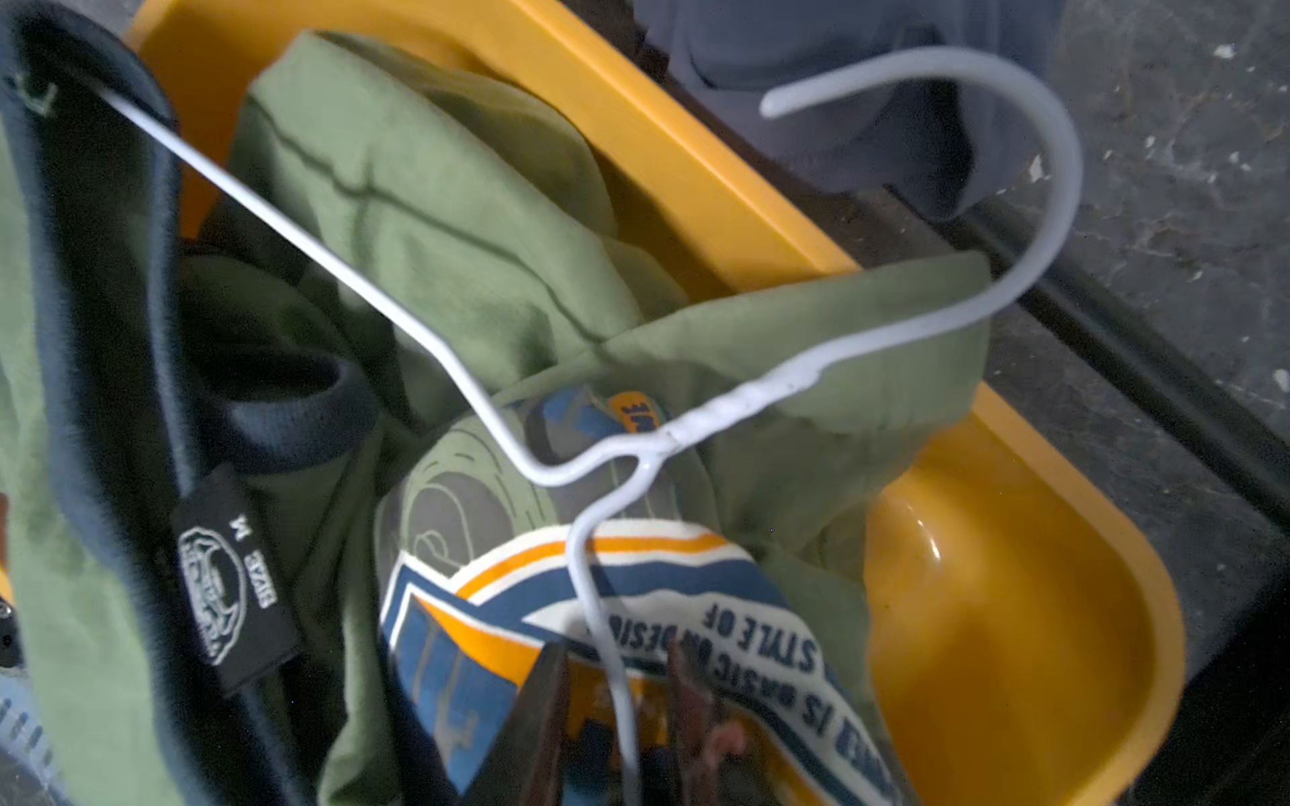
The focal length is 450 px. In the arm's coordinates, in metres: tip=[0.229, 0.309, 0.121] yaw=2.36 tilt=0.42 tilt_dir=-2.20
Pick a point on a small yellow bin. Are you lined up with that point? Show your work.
Small yellow bin: at (1028, 645)
Spot straight below the gripper: (624, 661)
Offset right in the image ≈ 0.134 m
Offset up in the image ≈ -0.027 m, ignoring height (the point only appears above the landing spot because of the viewpoint)
Image right, in the arm's axes = (cos(yaw), sin(yaw)) = (cos(2.36), sin(2.36)) = (-0.710, 0.704)
Image up, in the arm's axes = (-sin(yaw), cos(yaw)) = (-0.704, -0.710)
Move = offset right * image right + offset up * image up = 0.134 * (-0.710, 0.704) + (-0.027) * (-0.704, -0.710) = (-0.076, 0.114) m
Goal = tip + move = (0.229, 0.309) + (-0.076, 0.114) = (0.153, 0.423) m
Length of the move = sqrt((-0.076)^2 + 0.114^2) = 0.137 m
Lined up (within 0.02 m)? 0.137 >= 0.02, so no
